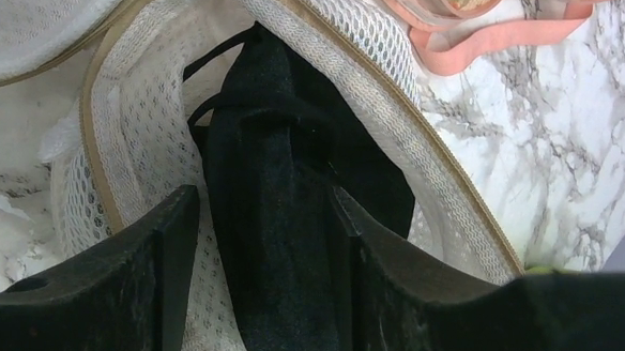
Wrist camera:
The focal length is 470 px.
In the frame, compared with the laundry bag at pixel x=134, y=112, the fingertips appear lower.
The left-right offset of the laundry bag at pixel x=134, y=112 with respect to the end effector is 4.0 cm left.
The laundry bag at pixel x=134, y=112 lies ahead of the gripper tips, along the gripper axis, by 1.9 cm.
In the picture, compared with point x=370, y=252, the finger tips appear higher.
